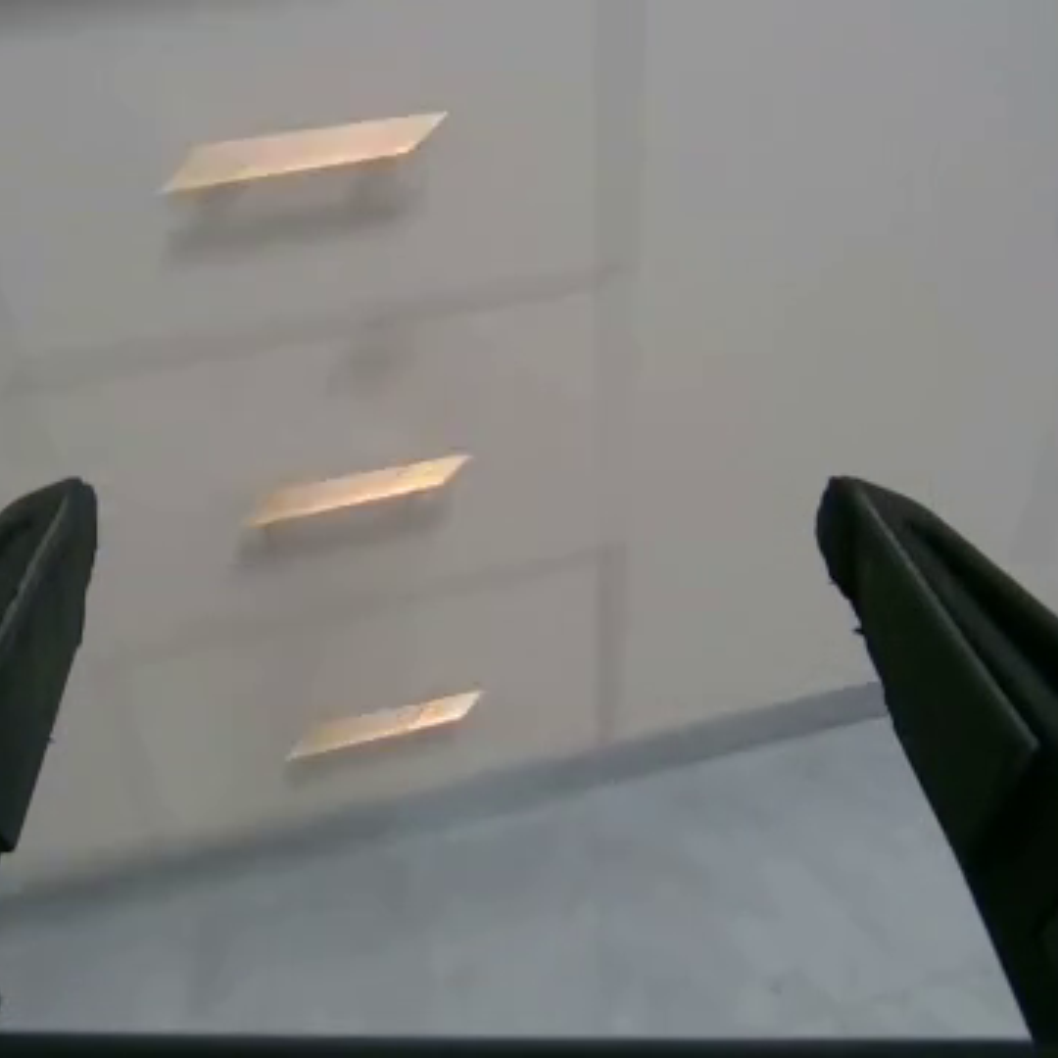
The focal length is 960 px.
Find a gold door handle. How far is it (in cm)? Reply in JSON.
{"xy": [301, 501], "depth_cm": 68.3}
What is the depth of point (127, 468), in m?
0.64
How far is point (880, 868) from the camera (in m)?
0.84
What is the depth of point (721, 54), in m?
0.59
